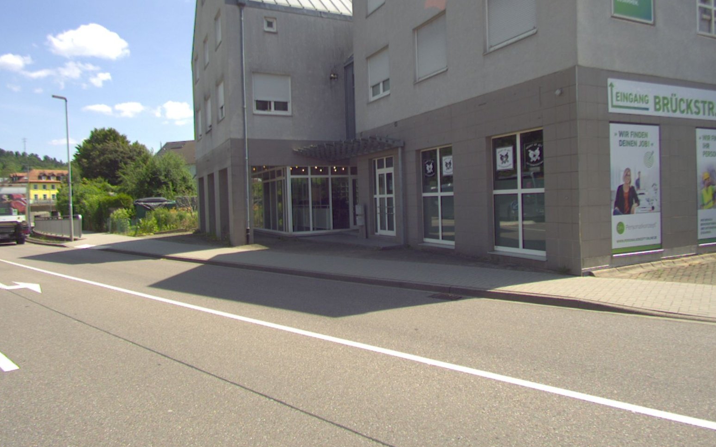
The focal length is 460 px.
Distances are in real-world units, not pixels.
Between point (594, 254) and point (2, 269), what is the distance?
1587 cm

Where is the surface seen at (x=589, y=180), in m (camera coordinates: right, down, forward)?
(4.11, -0.75, 8.45)

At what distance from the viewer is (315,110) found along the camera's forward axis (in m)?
17.2

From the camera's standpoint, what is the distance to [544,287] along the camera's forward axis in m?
7.62

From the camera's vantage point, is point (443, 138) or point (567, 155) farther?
point (443, 138)

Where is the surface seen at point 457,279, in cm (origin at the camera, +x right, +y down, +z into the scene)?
(181, 99, 867)

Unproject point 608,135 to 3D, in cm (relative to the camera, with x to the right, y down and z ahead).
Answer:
(458, -158, 868)

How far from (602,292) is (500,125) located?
420cm

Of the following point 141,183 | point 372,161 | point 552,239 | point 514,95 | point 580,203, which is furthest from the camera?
point 141,183

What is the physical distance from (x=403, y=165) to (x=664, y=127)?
6.20 m

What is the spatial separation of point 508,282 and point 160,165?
37.8m

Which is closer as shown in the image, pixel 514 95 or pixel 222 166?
pixel 514 95

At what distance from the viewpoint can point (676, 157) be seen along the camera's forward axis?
968 centimetres

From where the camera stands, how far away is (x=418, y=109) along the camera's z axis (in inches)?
497

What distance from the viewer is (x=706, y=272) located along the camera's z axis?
8.59m

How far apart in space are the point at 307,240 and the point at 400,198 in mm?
4895

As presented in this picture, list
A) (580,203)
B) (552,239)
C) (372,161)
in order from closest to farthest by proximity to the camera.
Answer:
(580,203)
(552,239)
(372,161)

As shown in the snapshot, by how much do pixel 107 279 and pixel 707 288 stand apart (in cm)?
1160

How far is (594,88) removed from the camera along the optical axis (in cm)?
854

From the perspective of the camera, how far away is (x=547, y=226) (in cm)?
933

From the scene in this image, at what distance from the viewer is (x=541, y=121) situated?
9015 millimetres

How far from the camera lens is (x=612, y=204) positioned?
8.80 m

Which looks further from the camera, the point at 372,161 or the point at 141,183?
the point at 141,183
